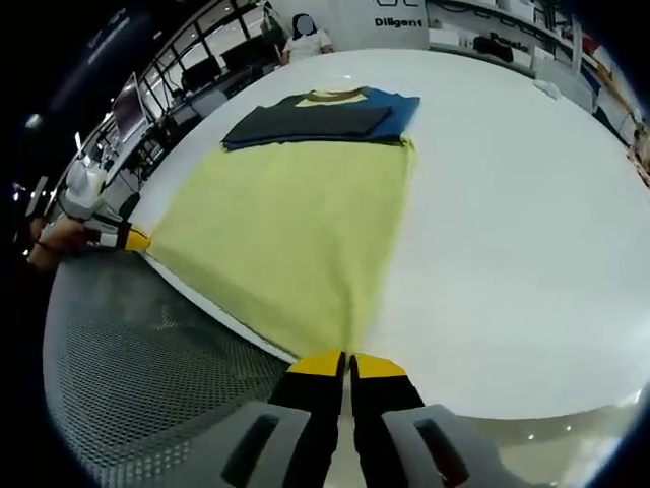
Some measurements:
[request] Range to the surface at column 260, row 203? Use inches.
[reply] ~8.2 inches.
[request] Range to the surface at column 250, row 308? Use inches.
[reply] ~6.1 inches.
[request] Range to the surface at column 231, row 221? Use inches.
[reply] ~8.3 inches.
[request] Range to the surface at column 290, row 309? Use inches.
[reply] ~5.8 inches.
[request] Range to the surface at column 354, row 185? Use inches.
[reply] ~7.5 inches.
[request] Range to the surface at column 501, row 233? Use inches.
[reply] ~5.5 inches.
